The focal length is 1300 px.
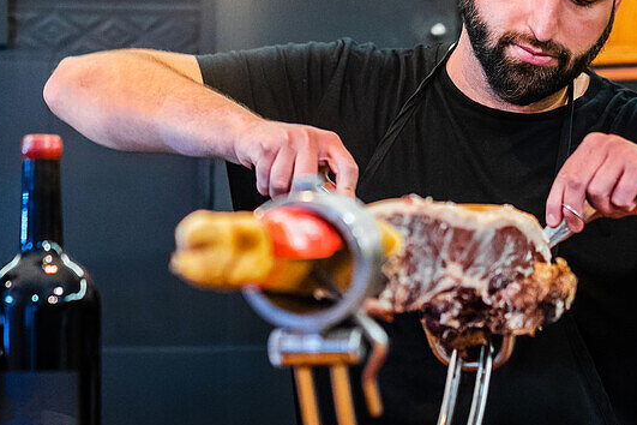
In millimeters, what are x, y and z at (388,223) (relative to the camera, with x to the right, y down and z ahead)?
(52, 8, 971)

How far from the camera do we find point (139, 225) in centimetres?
255

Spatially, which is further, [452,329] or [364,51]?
[364,51]

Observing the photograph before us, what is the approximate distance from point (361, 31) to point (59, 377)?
5.11ft

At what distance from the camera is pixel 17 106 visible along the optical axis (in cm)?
252

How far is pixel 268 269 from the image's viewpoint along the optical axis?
2.56ft

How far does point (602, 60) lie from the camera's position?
2.57 meters

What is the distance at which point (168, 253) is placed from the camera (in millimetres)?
2565

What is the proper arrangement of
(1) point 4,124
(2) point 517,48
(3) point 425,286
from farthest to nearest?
(1) point 4,124, (2) point 517,48, (3) point 425,286

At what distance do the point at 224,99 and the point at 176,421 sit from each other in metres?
1.13

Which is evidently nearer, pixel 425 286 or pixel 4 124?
pixel 425 286

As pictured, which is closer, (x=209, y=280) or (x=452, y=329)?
(x=209, y=280)

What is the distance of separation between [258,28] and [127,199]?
1.39 ft

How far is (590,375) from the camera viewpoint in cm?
156

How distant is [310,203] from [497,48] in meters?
0.91

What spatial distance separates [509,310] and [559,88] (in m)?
0.76

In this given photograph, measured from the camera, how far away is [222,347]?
2.55 m

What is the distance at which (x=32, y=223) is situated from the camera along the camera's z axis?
1.06m

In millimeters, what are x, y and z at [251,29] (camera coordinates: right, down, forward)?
(-128, -348, 2471)

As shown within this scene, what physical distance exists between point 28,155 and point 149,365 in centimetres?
155

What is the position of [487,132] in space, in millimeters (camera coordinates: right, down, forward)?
(235, -111, 1801)

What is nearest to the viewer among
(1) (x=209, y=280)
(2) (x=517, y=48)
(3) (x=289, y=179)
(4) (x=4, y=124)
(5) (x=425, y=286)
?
(1) (x=209, y=280)

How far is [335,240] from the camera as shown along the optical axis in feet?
2.78
